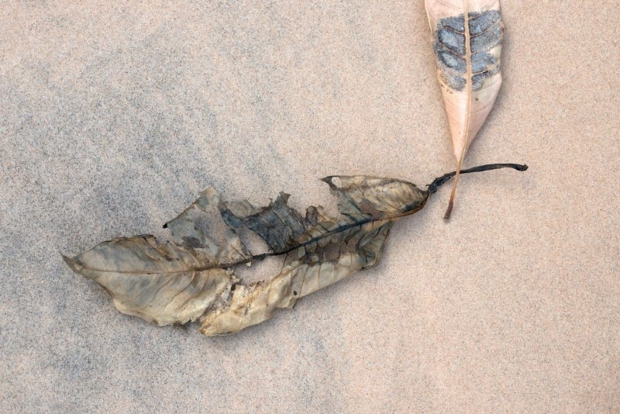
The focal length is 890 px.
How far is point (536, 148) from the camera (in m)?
0.354
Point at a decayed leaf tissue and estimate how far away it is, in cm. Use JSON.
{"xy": [222, 248], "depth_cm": 34.6}
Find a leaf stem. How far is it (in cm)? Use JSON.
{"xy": [474, 169], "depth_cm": 34.8}
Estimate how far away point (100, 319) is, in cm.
34.5
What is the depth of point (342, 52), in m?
0.356
